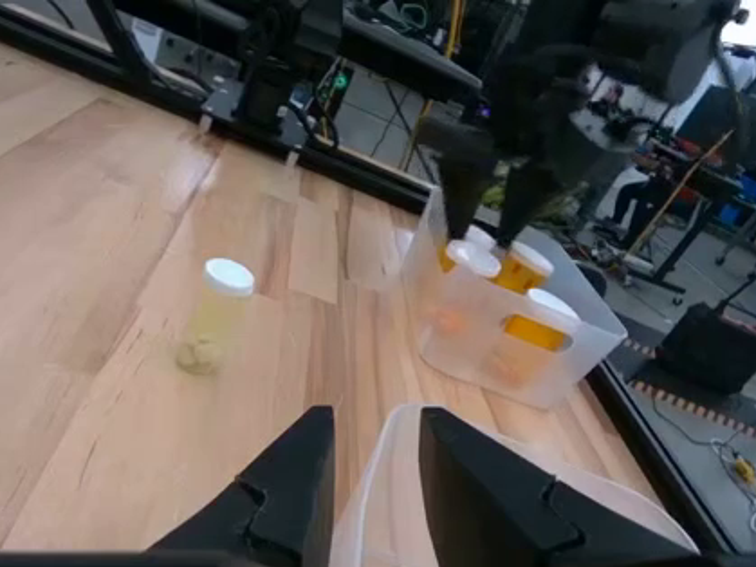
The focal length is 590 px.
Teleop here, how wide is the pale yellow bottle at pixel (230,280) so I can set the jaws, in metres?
Probably around 0.025 metres.
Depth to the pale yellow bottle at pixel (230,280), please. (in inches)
The depth is 11.8 inches.
